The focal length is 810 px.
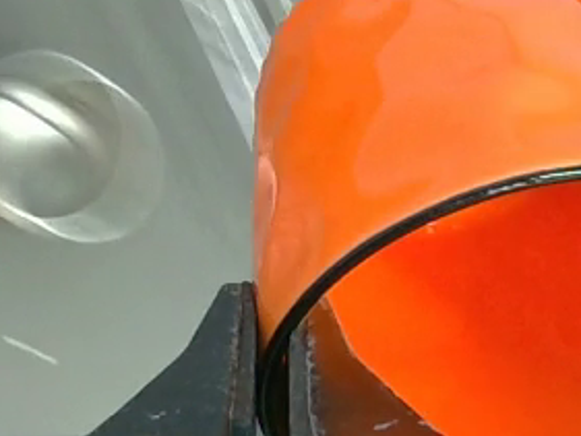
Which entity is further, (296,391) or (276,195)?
(276,195)

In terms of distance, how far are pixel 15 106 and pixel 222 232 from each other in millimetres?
149

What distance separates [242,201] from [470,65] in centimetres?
40.5

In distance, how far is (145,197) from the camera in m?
0.478

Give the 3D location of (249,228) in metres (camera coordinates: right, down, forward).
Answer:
(-0.027, 0.007, 0.525)

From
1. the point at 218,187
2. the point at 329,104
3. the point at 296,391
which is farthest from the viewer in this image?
the point at 218,187

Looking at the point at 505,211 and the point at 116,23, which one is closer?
the point at 505,211

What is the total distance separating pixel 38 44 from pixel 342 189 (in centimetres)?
36.8

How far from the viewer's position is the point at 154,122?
485 millimetres

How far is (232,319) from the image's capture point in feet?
0.402

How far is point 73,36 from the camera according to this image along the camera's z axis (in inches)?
17.93

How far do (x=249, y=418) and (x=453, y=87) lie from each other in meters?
0.058

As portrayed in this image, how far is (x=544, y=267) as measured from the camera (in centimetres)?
17.1

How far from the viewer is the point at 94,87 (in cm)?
45.5

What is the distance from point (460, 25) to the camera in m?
0.130

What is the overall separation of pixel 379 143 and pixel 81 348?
0.366 metres

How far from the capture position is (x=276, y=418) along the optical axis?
0.116m

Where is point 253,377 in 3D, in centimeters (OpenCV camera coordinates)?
(-0.5, 2.1, 10.5)

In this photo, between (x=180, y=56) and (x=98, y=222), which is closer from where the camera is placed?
(x=98, y=222)

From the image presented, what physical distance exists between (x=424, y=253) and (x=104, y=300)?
31.4 centimetres

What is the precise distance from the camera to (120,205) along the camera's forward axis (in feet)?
1.536

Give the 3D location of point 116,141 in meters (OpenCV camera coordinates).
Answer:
(-0.102, -0.045, 0.469)

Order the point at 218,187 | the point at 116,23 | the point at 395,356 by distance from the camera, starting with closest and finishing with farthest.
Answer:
the point at 395,356, the point at 116,23, the point at 218,187
